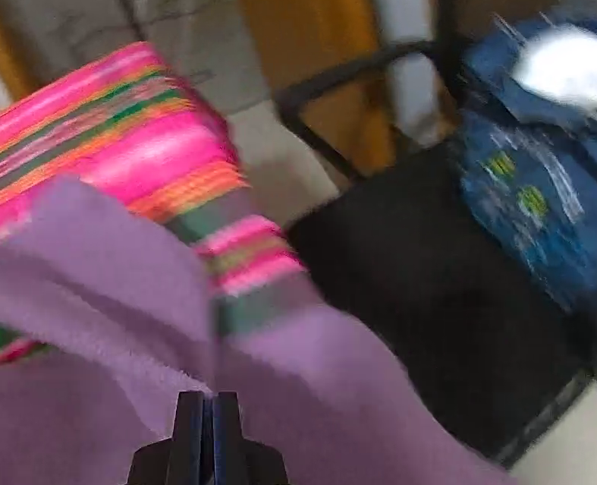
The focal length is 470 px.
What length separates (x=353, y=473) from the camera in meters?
0.135

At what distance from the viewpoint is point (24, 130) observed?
1.467ft

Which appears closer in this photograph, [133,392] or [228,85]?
[133,392]

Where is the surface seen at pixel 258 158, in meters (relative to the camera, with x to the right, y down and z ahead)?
(-0.134, -0.292, 1.605)

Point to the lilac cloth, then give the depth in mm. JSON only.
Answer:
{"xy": [92, 293], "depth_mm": 183}

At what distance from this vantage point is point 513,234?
20.33 inches

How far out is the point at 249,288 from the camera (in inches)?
8.17

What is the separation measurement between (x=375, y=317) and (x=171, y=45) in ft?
4.744

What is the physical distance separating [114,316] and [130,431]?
47mm

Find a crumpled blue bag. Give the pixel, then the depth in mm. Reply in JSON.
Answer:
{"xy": [585, 187], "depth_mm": 406}

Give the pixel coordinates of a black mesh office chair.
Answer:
[516,293]

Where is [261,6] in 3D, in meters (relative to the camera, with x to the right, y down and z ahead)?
(-0.084, -0.706, 1.274)

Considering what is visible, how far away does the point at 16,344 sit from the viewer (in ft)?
0.693

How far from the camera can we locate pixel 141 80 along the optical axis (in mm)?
445

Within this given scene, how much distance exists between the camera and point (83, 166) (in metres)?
0.329

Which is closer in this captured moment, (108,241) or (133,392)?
(133,392)

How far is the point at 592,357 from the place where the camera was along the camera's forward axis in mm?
442

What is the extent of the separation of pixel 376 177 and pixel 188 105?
0.395m

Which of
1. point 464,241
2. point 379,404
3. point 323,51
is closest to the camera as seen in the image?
point 379,404

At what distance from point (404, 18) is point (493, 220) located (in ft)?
2.197
